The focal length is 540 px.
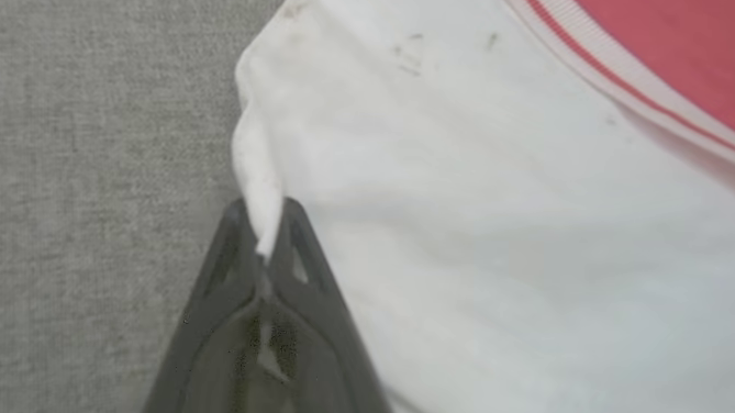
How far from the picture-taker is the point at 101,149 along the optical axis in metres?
0.095

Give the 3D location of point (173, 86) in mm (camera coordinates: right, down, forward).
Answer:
(-40, -25, 105)

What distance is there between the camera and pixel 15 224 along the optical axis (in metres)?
0.084

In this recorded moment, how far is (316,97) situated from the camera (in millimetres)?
112

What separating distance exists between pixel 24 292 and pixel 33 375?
0.044ft

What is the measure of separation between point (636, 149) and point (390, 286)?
0.069 metres

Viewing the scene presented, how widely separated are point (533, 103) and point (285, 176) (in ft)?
0.205

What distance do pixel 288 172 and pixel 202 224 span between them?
0.019 m

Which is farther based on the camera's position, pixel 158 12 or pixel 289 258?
pixel 158 12

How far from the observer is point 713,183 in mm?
133

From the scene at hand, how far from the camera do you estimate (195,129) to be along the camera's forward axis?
103 mm

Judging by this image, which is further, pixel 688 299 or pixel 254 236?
pixel 688 299

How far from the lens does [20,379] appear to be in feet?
0.252

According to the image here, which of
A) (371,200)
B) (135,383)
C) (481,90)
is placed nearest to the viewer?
(135,383)

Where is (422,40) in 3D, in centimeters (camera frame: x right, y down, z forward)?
(1.3, -3.9, 12.8)

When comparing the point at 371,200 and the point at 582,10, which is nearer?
the point at 371,200

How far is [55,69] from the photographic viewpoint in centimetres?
9.8

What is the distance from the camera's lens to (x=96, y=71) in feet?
0.330

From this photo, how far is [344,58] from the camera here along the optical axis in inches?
4.70

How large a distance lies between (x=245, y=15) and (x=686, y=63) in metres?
0.110

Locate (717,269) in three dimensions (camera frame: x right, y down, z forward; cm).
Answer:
(7.1, 1.3, 12.4)

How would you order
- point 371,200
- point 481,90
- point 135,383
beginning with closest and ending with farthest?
point 135,383 < point 371,200 < point 481,90

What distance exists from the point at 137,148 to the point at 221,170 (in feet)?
0.055
